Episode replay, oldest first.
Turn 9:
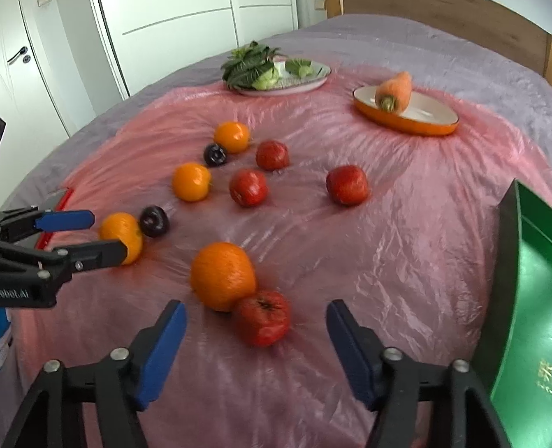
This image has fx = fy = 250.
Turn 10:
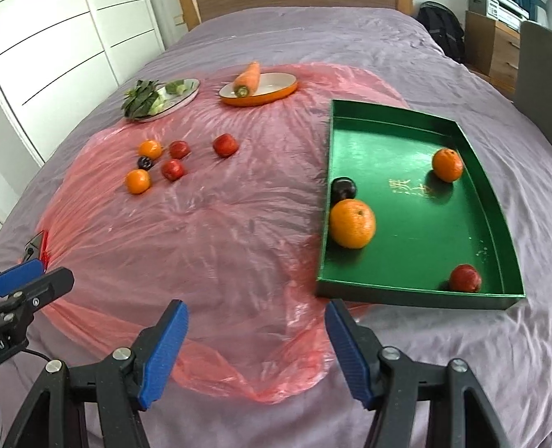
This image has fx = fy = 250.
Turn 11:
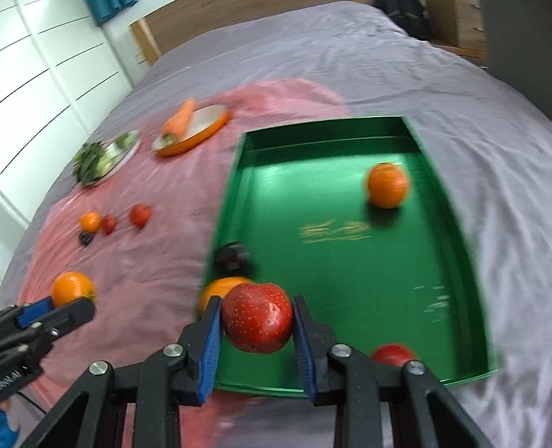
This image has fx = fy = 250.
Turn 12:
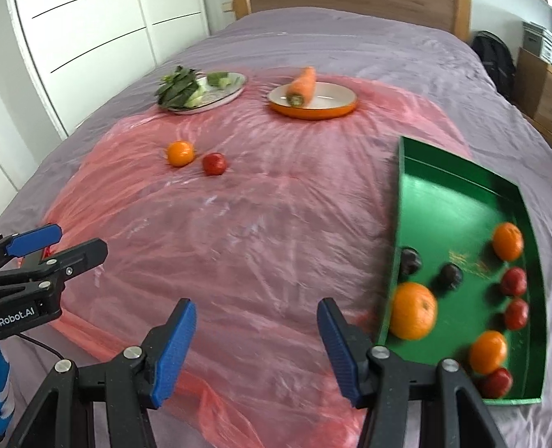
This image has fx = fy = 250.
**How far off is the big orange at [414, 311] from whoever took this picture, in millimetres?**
155 millimeters

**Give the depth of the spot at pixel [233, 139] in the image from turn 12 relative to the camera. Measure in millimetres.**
364 millimeters

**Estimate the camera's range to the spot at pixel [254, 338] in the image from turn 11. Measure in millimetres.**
93 millimeters

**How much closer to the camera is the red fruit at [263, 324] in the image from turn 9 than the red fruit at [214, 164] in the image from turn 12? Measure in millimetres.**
188 millimeters

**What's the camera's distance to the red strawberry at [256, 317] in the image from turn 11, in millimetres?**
95 millimeters

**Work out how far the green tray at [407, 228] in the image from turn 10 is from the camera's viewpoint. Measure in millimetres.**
237 millimeters

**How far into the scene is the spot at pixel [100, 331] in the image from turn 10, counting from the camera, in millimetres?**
194 millimeters

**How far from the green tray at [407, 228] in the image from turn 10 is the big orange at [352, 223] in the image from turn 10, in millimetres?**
78 millimeters

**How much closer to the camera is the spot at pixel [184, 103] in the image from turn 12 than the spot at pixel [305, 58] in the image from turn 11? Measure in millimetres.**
195 millimeters

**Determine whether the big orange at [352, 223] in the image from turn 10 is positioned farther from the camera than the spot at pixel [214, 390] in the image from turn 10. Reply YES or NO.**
YES

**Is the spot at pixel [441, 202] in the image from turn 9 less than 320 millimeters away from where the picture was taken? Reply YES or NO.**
YES

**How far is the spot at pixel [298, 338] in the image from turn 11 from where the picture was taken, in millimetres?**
90 millimeters

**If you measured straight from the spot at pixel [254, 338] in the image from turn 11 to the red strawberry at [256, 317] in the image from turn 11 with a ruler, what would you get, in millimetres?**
9 millimeters

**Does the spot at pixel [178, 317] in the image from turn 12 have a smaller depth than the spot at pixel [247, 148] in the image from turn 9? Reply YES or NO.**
YES

